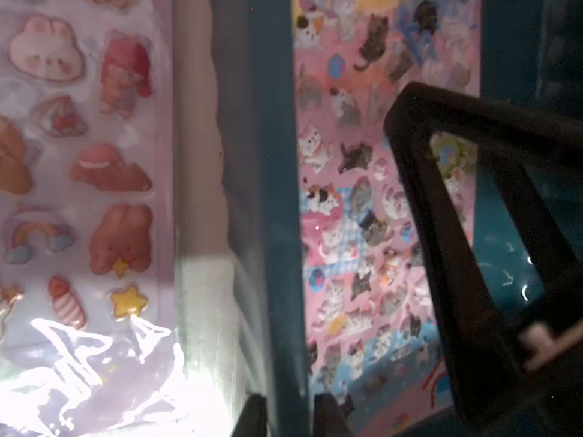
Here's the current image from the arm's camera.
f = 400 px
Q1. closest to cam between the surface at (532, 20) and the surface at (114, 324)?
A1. surface at (114, 324)

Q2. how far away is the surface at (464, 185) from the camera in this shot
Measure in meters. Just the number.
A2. 0.16

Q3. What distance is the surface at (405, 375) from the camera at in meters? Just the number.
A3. 0.17

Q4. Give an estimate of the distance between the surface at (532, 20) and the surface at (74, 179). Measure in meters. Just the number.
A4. 0.17

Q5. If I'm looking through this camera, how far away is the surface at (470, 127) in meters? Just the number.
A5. 0.11

